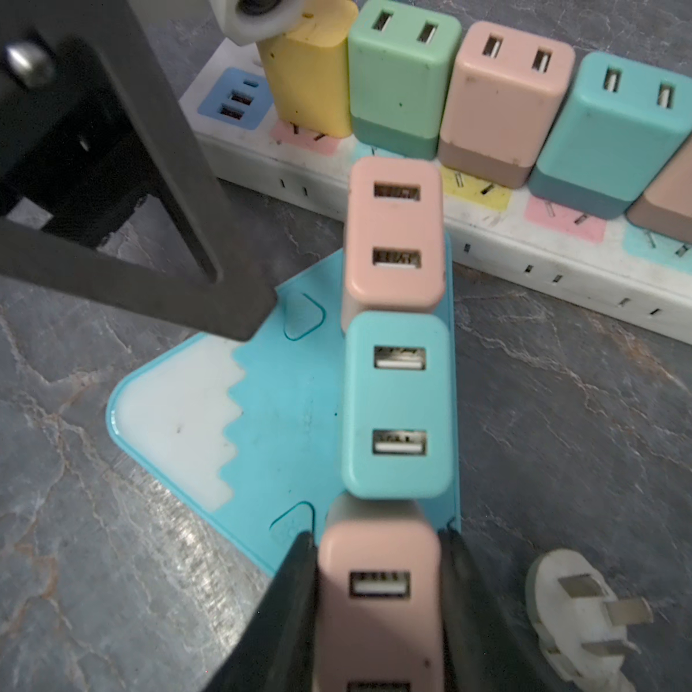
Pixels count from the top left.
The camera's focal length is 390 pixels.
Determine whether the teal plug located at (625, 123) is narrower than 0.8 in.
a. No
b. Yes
a. No
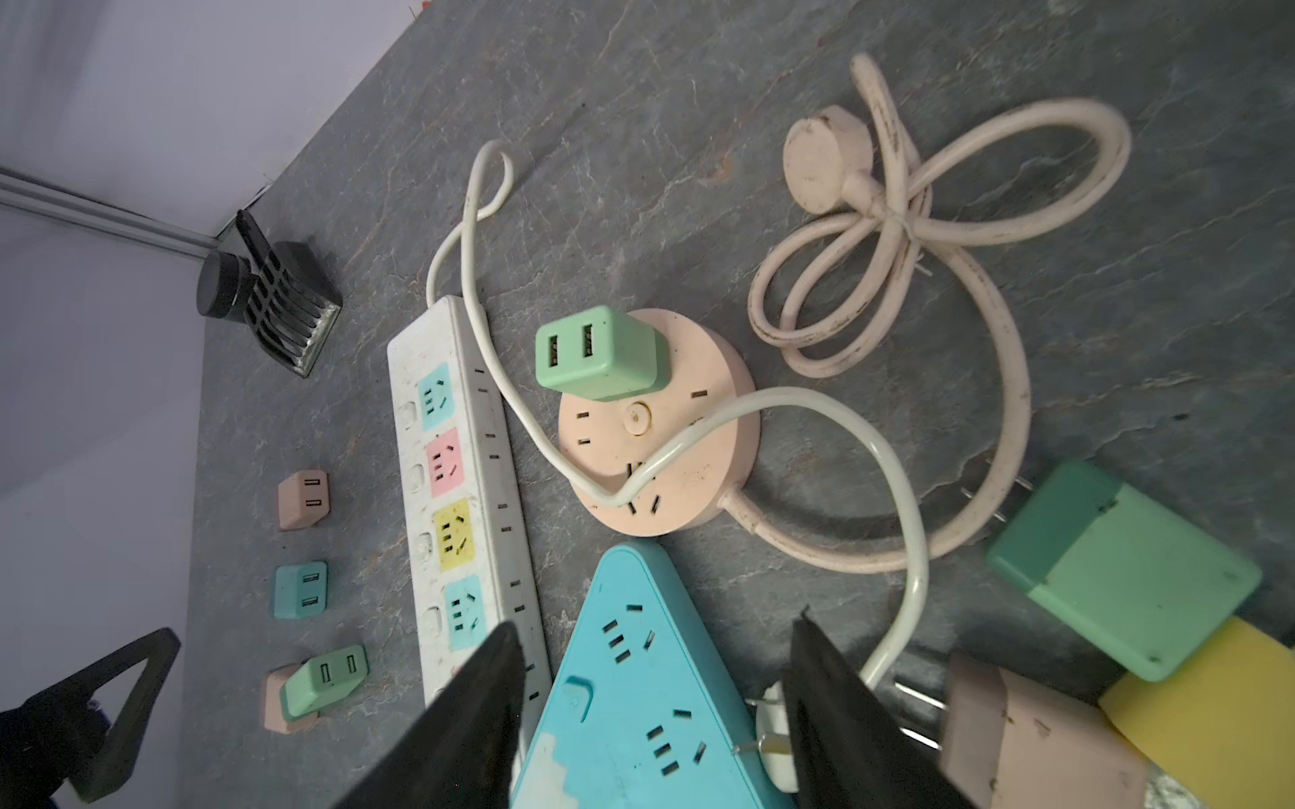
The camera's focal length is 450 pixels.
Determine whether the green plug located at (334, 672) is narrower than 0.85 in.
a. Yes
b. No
b. No
